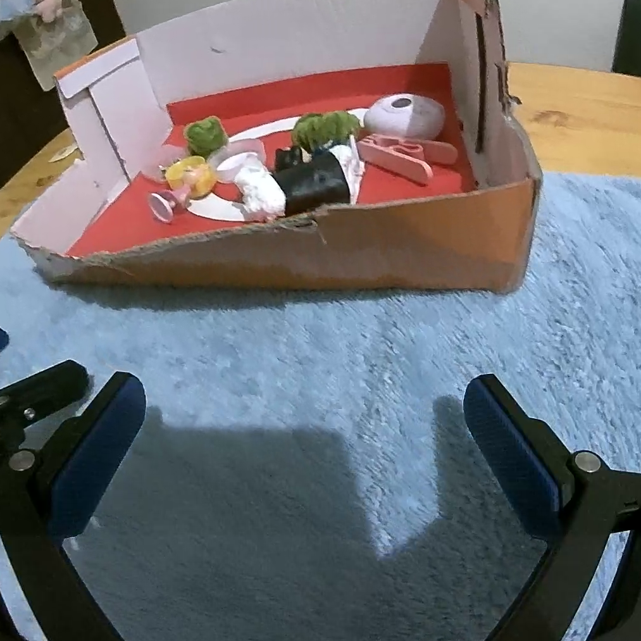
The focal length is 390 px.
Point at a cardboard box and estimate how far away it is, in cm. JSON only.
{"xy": [384, 35], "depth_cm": 25.8}
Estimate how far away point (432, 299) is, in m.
0.15
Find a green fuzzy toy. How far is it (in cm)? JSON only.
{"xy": [204, 137], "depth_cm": 26.2}
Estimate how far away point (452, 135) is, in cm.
23.1
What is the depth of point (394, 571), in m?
0.09
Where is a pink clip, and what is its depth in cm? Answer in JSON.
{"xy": [405, 157], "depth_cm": 20.0}
